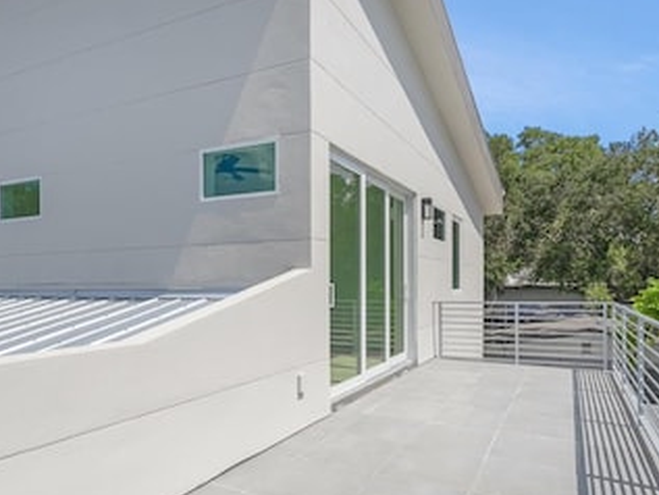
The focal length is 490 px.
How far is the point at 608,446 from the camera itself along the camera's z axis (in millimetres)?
3680

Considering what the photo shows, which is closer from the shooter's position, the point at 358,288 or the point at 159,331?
the point at 159,331

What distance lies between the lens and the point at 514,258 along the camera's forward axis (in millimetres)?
20220

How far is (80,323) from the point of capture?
3772mm

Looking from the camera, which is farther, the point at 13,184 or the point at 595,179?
the point at 595,179

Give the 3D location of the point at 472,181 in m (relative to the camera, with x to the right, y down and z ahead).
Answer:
(3.84, -1.73, 12.90)

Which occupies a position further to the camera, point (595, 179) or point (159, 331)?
point (595, 179)

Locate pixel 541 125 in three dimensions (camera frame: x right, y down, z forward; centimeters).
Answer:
(1212, -688, 2751)

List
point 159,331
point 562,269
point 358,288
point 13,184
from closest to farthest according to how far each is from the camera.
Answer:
point 159,331, point 358,288, point 13,184, point 562,269

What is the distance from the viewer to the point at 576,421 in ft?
14.1

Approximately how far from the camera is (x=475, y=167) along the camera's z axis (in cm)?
1214

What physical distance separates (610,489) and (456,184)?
323 inches

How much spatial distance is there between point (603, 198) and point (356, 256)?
56.7 feet

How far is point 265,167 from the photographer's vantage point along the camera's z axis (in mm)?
4666

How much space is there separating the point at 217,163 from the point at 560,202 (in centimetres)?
1802

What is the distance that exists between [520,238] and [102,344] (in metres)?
19.7

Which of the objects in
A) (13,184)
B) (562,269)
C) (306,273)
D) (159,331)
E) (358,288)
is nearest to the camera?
(159,331)

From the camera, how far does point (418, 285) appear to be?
7180 millimetres

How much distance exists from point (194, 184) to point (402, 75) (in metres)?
3.71

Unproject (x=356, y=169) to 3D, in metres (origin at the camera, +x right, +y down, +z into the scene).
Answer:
(0.32, -0.87, 5.52)

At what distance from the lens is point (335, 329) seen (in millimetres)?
5073

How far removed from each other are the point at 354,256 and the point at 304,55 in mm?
2107

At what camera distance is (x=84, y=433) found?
2574 mm
